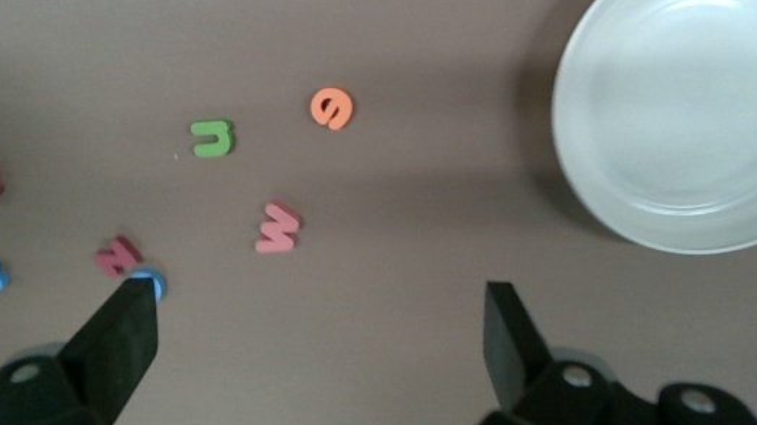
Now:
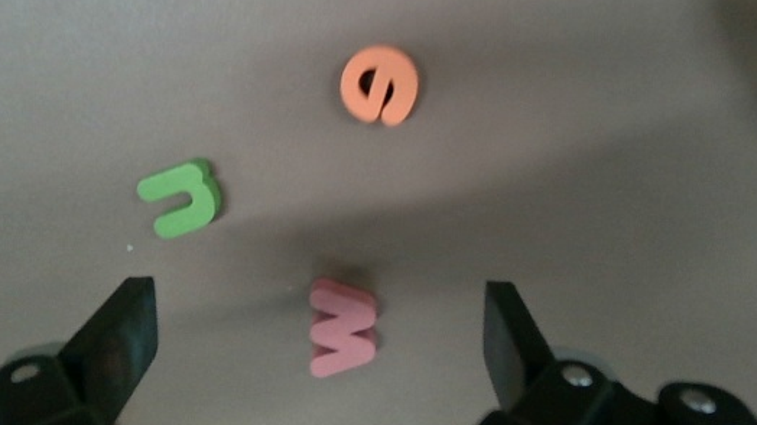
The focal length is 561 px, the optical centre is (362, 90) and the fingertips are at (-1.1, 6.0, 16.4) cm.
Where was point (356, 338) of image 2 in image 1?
[284, 235]
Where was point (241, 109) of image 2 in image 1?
[256, 99]
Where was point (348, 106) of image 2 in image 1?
[313, 114]
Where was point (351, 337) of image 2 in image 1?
[282, 234]
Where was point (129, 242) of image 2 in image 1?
[176, 153]
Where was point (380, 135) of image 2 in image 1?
[326, 133]
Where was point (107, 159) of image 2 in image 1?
[177, 106]
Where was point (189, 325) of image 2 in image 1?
[196, 207]
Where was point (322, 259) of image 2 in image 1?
[277, 189]
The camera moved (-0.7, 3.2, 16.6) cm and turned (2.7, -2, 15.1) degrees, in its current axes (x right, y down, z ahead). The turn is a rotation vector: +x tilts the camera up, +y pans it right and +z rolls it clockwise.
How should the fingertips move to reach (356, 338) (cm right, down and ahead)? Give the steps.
Match in image 1: (284, 235)
Lens distortion: small
Without the rotation = (284, 235) rotated by (-2.7, 2, -15.1) degrees = (347, 276)
Disparity in y = 276 − 338 = -62 px
Pixels from centre = 276 − 90 = 186 px
Depth = (focal length × move down − pixels from centre × move ahead) / disparity = (561 × 3.2 − 186 × 16.6) / (-62) = (1795.2 − 3087.6) / (-62) = -1292.4 / (-62) = 20.8 cm
Right of the camera = (x − centre x) × depth / focal length = (356 − 362) × 20.8 / 561 = -0.2 cm
Down from the camera = (y − centre y) × depth / focal length = (338 − 90) × 20.8 / 561 = 9.2 cm
Offset = (right, down, depth) − fingertips = (-0.2, 9.2, 20.8) − (-1.1, 6.0, 16.4) = (0.9, 3.2, 4.4) cm
Would closing now pinch that exact spot? no
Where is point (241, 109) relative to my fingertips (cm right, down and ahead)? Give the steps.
Match in image 1: (256, 99)
Lens distortion: small
Without the rotation = (256, 99) rotated by (-2.7, 2, -15.1) degrees = (285, 150)
Disparity in x = 285 − 241 = 44 px
Pixels from centre = 285 − 362 = -77 px
Depth = (focal length × move right − pixels from centre × move ahead) / disparity = (561 × (-0.7) − (-77) × 16.6) / 44 = (-392.7 − (-1278.2)) / 44 = 885.5 / 44 = 20.1 cm
Right of the camera = (x − centre x) × depth / focal length = (241 − 362) × 20.1 / 561 = -4.3 cm
Down from the camera = (y − centre y) × depth / focal length = (109 − 90) × 20.1 / 561 = 0.7 cm
Offset = (right, down, depth) − fingertips = (-4.3, 0.7, 20.1) − (-1.1, 6.0, 16.4) = (-3.2, -5.3, 3.7) cm
Would closing now pinch that exact spot? no
